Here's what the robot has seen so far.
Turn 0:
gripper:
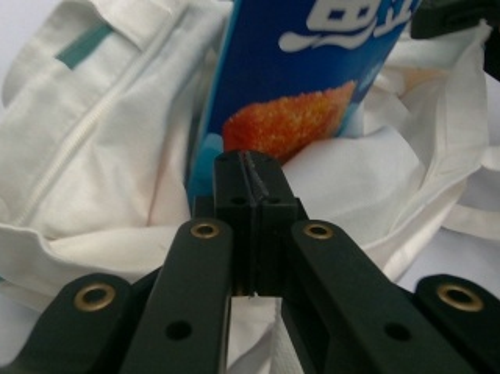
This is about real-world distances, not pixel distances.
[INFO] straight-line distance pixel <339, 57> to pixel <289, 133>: 4 cm
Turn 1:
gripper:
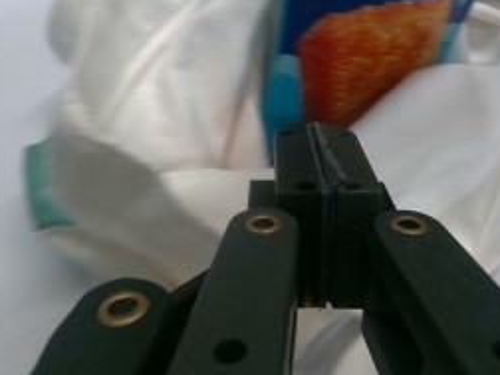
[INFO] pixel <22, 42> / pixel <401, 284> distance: 27 cm
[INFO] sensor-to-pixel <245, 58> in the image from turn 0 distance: 12 cm
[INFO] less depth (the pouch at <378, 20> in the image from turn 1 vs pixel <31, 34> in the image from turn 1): The pouch at <378, 20> in the image from turn 1
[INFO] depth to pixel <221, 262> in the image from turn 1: 7 cm
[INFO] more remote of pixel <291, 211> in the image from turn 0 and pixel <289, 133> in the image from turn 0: Pixel <289, 133> in the image from turn 0
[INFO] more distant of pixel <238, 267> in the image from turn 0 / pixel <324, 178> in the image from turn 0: Pixel <324, 178> in the image from turn 0
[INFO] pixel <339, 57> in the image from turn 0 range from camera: 13 cm
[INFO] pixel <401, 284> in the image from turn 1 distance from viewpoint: 6 cm
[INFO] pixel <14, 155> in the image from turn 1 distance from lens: 22 cm
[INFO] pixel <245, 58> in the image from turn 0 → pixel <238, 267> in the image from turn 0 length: 7 cm
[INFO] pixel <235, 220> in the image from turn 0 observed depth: 9 cm
